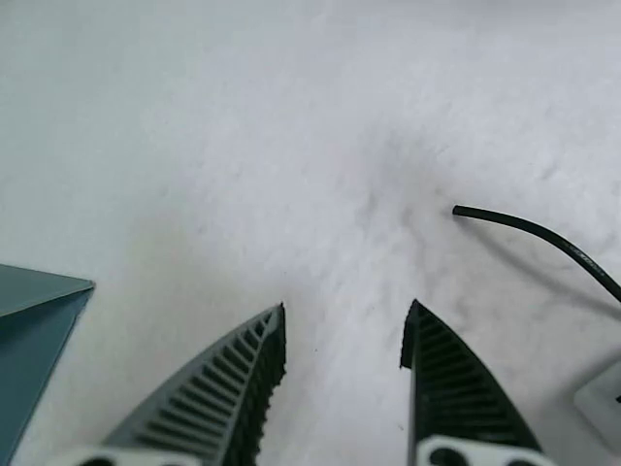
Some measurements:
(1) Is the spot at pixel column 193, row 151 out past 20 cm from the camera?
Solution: yes
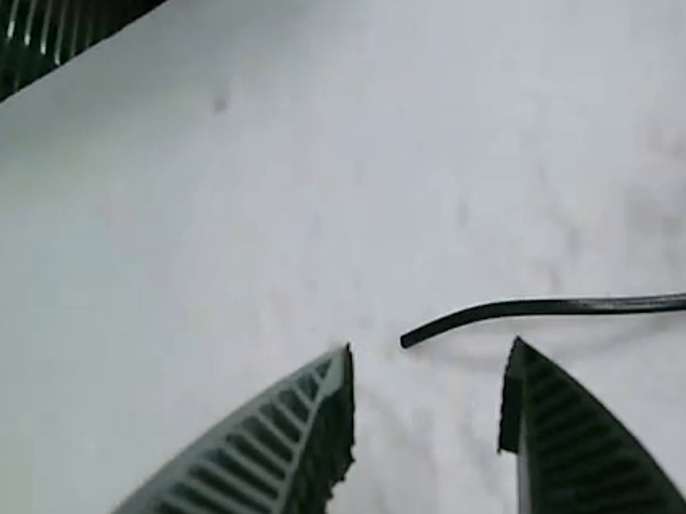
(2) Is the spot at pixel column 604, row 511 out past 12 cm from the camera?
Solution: no
